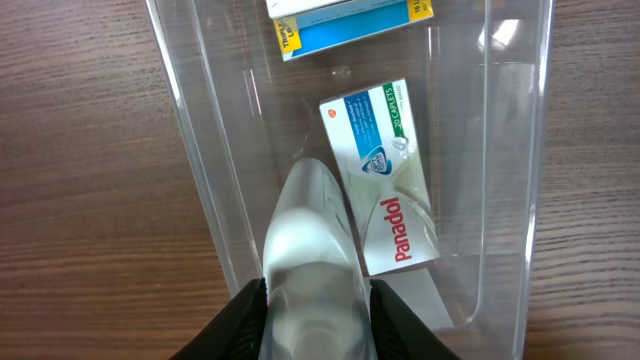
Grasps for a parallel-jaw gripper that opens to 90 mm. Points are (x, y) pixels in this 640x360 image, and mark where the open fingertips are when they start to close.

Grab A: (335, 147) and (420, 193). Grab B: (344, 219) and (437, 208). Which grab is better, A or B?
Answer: B

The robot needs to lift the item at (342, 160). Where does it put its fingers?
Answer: [[330, 188], [431, 160]]

